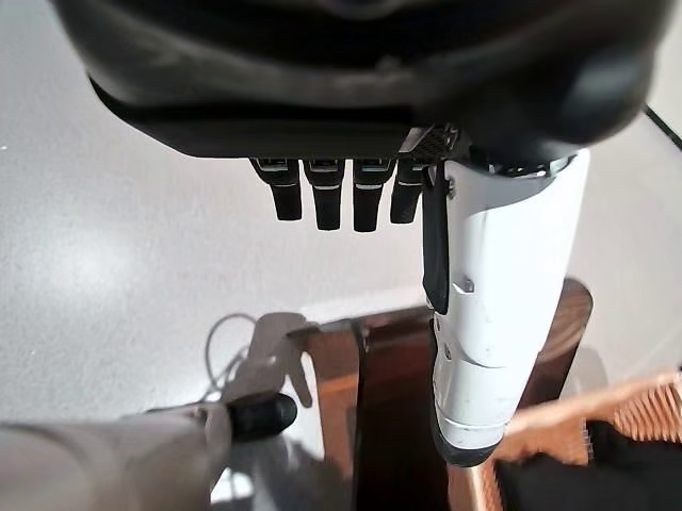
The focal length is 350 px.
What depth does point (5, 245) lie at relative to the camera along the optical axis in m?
0.56

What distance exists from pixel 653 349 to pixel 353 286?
0.77 metres

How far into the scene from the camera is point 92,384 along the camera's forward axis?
1.674 ft

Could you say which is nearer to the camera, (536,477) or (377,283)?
(536,477)

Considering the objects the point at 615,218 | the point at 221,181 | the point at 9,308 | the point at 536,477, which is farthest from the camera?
the point at 615,218

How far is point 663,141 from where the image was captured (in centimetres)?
124.8

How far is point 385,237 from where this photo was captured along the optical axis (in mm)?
767

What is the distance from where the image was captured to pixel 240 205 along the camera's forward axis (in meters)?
0.71

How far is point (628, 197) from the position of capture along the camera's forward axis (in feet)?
3.52

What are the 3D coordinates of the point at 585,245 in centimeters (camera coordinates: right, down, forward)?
(63.1, -1.5, 93.7)

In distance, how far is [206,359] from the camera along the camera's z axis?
566mm

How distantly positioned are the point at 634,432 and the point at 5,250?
87.6 centimetres

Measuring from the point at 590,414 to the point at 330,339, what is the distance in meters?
0.41

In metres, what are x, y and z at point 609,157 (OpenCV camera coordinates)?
(0.835, -0.305, 1.124)

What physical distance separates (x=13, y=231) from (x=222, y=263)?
33.1cm

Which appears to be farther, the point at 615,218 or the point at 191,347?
the point at 615,218

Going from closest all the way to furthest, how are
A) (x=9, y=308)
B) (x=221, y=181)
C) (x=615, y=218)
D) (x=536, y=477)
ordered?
(x=536, y=477), (x=9, y=308), (x=221, y=181), (x=615, y=218)

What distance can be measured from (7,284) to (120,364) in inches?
8.60

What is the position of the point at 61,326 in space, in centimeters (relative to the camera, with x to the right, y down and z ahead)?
(-44.5, 11.5, 53.1)

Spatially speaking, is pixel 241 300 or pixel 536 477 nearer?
pixel 536 477

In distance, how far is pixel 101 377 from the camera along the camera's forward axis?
1.697 feet

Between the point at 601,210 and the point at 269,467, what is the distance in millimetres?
1081

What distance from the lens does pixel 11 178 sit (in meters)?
0.60
